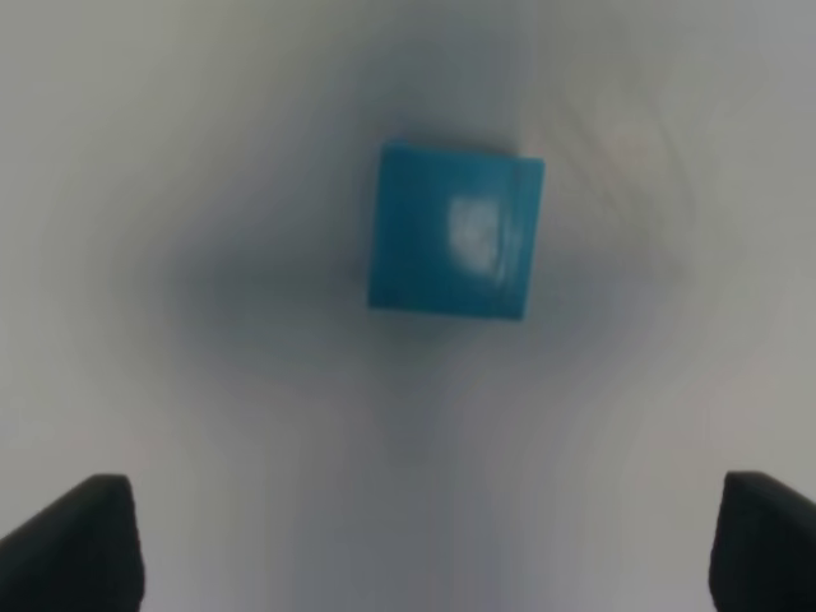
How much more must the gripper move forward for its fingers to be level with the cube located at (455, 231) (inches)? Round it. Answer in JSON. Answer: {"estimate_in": 3}
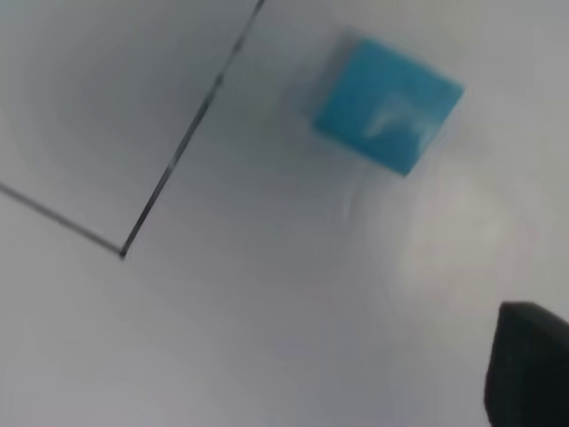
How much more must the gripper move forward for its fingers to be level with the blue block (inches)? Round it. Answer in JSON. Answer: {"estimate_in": 5}
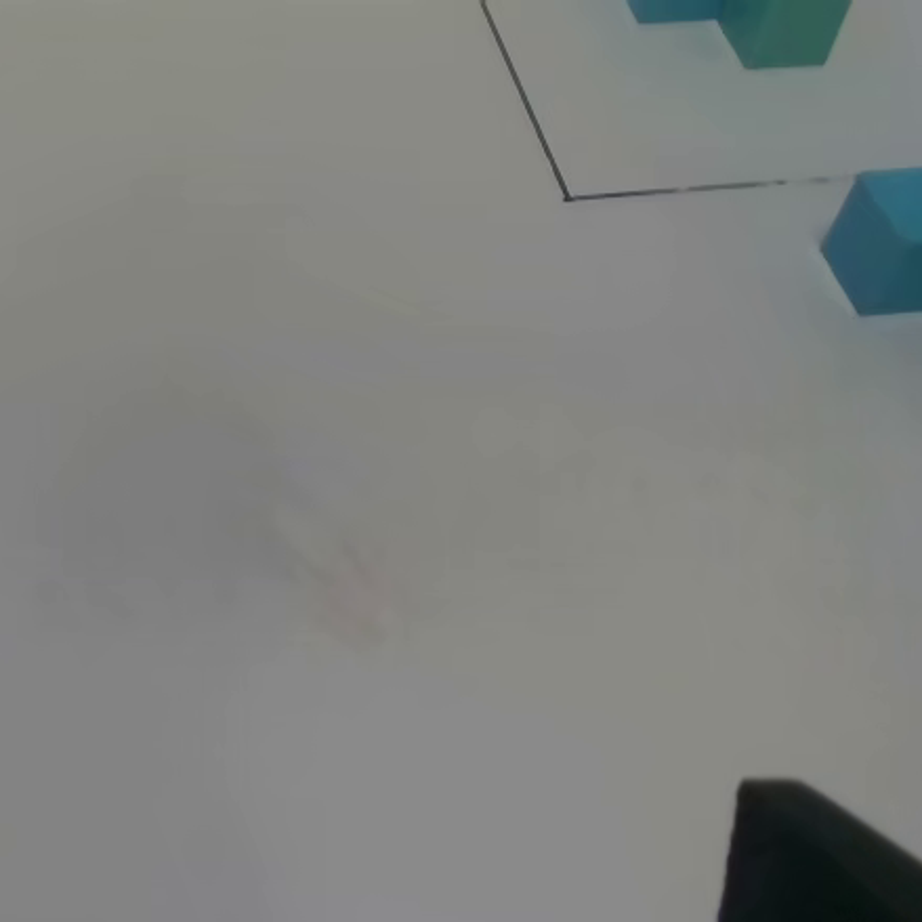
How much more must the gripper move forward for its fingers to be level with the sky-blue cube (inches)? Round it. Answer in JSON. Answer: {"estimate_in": 15}
